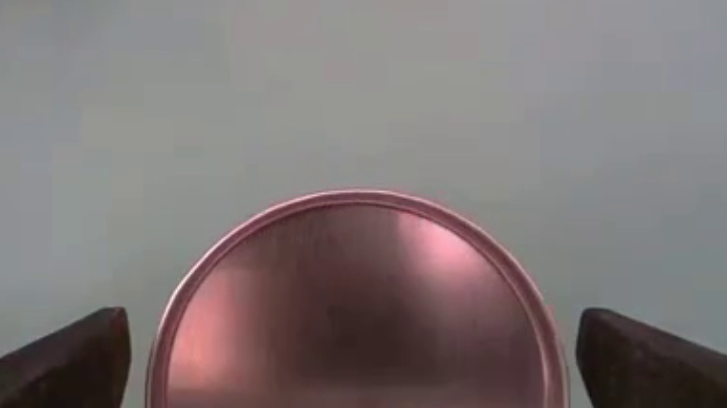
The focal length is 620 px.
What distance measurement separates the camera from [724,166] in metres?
0.218

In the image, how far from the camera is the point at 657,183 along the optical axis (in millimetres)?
215

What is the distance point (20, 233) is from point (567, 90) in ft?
0.604

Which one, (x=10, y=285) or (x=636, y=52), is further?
(x=636, y=52)

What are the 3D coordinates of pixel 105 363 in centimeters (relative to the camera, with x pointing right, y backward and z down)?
(-4.0, -9.1, 2.5)

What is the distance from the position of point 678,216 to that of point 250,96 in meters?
0.147

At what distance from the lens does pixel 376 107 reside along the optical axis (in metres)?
0.204

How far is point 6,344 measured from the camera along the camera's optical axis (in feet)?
0.605

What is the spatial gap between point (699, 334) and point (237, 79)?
17.4cm

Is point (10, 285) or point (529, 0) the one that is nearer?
point (10, 285)

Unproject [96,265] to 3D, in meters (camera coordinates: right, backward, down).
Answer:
(-0.086, -0.189, 0.020)

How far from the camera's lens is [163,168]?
19.4 cm

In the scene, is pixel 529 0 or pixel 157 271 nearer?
pixel 157 271

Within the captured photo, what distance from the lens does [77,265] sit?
0.619 ft

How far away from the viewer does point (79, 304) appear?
18.8 centimetres

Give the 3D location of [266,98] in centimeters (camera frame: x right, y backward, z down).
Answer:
(-3.2, -19.9, -3.4)

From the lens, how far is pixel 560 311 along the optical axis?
208 millimetres

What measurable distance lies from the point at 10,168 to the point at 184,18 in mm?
74

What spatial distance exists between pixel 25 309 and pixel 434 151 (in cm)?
14.1

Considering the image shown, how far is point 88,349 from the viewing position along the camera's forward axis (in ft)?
0.277

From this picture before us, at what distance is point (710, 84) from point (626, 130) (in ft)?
0.108
